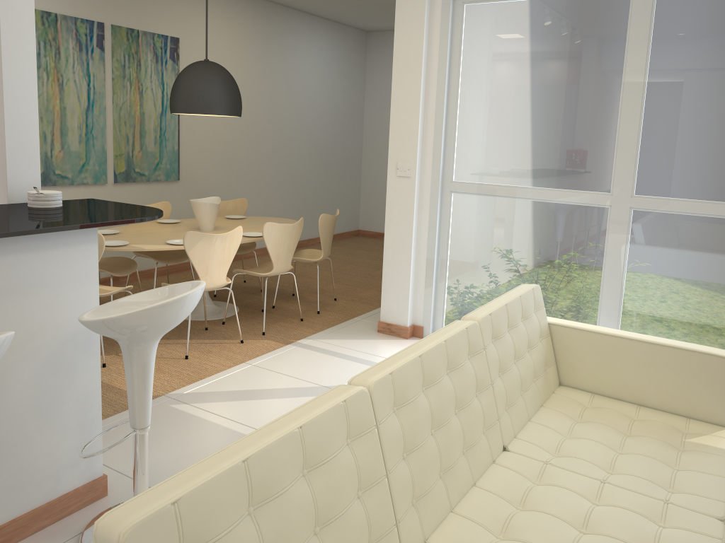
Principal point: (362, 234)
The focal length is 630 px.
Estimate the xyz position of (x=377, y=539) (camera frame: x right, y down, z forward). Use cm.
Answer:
(4, 78, 161)

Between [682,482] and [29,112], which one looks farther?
[29,112]

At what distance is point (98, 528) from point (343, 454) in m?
0.63

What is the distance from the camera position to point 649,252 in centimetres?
414

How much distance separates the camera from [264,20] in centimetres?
770

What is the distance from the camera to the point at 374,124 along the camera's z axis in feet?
32.1

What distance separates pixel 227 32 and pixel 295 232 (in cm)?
326

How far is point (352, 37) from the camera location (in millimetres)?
9360

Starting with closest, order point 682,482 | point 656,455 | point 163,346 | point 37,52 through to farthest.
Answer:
point 682,482, point 656,455, point 163,346, point 37,52

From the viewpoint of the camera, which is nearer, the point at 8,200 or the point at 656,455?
the point at 656,455

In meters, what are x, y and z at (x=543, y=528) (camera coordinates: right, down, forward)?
(0.54, 0.88, 1.87)

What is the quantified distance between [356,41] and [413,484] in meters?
8.49

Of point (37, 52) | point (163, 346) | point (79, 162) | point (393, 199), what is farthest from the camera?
point (79, 162)

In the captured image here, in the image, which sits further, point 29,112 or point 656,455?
point 29,112

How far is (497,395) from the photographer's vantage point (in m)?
2.36

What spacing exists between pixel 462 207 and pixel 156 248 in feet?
7.53

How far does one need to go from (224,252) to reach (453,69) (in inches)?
85.6

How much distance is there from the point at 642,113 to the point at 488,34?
123 cm

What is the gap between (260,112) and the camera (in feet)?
25.7

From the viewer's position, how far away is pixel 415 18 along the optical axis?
4.67 metres

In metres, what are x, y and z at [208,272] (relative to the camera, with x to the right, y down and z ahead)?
(-1.09, 0.27, 4.43)

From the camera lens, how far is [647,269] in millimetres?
4151

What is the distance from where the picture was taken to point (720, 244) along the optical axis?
12.8 ft
